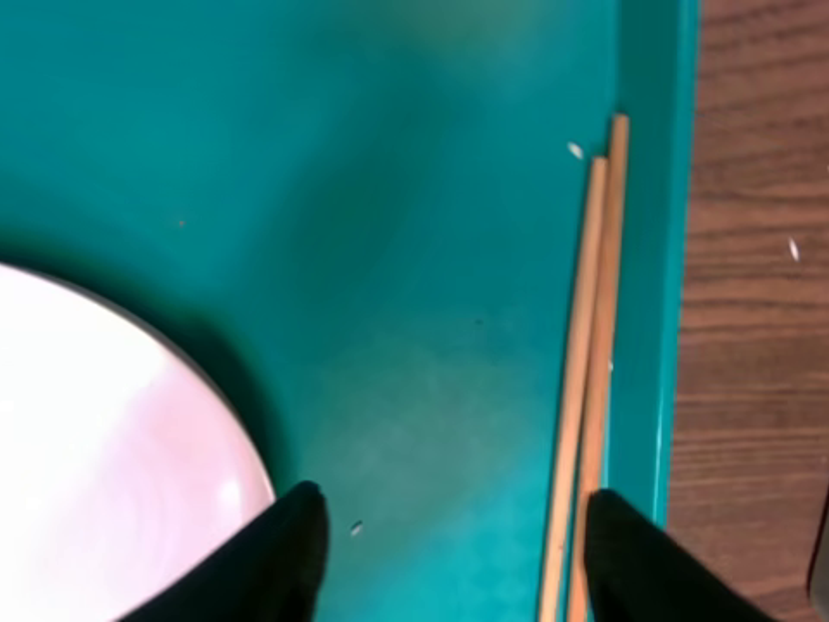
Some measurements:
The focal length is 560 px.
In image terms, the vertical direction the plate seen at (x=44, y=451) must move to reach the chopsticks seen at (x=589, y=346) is up.
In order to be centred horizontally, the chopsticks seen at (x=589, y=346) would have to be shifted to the left.
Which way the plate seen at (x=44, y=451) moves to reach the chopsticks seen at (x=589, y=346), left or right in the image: right.
